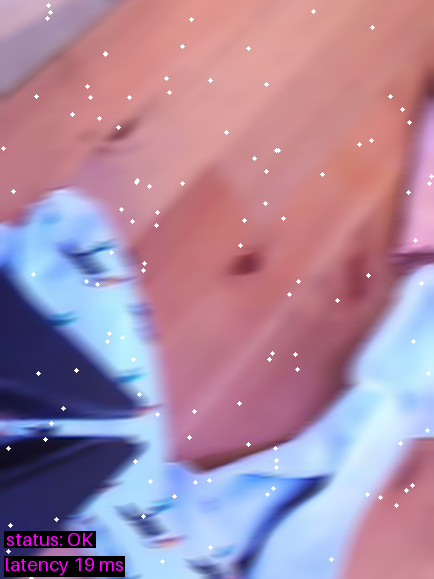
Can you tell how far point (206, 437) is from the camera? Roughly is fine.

47 cm

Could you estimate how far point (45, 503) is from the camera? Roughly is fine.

10 cm

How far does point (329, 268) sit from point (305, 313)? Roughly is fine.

3 cm

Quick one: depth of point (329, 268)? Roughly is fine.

53 cm

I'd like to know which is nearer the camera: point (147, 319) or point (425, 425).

point (147, 319)

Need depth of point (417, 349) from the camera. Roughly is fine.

51 cm

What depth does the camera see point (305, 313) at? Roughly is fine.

52 cm

